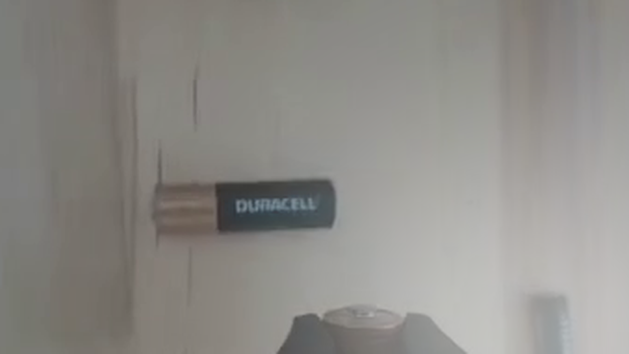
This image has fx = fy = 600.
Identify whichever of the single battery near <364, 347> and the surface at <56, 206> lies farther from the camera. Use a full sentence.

Between the single battery near <364, 347> and the surface at <56, 206>, the object deeper in the scene is the surface at <56, 206>.

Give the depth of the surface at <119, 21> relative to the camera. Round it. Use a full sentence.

The distance from the camera to the surface at <119, 21> comes out to 7 inches.

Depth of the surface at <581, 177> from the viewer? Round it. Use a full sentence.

The distance between the lens and the surface at <581, 177> is 8 inches.

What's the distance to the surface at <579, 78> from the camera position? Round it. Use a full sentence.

From where the picture was taken, the surface at <579, 78> is about 8 inches away.

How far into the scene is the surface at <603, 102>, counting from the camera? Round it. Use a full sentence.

The z-distance from the camera to the surface at <603, 102> is 8 inches.

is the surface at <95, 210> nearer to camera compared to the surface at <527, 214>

Yes.

